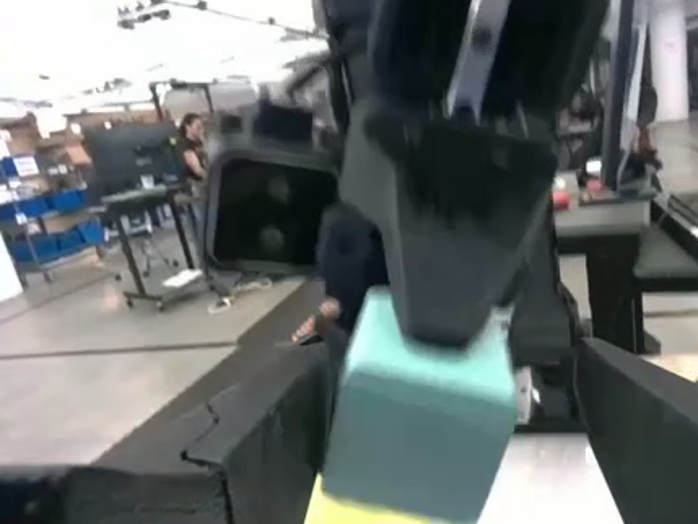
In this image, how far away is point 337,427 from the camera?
0.09 meters

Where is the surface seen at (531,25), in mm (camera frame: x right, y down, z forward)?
(50, -65, 140)

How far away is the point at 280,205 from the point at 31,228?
610.3 cm

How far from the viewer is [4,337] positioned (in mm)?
4474

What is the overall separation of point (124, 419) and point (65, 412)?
1.480 ft

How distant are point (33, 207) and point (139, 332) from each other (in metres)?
2.44

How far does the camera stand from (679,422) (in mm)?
68

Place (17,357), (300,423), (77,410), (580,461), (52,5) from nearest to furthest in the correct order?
(300,423) → (580,461) → (77,410) → (17,357) → (52,5)

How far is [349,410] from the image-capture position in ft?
0.30

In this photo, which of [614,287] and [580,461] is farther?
[614,287]

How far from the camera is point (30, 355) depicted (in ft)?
12.89

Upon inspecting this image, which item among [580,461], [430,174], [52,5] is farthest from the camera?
[52,5]

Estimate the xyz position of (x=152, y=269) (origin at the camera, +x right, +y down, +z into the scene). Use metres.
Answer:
(-1.634, 0.063, 4.633)

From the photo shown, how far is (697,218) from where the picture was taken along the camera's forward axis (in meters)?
0.92

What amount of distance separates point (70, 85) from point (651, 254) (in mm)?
5498

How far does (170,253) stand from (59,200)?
159.6 cm

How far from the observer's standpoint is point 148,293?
429.0 cm

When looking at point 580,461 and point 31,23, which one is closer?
point 580,461

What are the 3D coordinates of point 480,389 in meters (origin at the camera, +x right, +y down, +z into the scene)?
(0.022, 0.021, 0.084)

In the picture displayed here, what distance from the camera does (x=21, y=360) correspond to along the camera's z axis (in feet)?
12.60

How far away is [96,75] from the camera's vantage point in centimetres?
514.1

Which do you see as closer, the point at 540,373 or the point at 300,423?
the point at 300,423

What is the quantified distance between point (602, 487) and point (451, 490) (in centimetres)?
50.5
